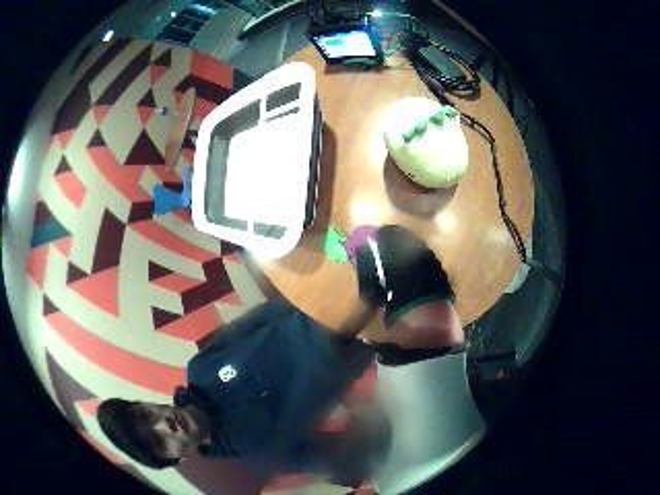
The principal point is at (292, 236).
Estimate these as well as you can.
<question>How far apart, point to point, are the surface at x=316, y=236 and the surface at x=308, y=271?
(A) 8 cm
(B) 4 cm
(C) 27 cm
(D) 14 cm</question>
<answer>A</answer>
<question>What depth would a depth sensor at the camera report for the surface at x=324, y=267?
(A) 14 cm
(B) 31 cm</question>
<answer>B</answer>
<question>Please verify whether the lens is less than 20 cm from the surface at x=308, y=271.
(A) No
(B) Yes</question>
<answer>A</answer>
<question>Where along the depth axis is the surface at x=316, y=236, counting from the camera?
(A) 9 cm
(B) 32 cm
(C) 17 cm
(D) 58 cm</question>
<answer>B</answer>
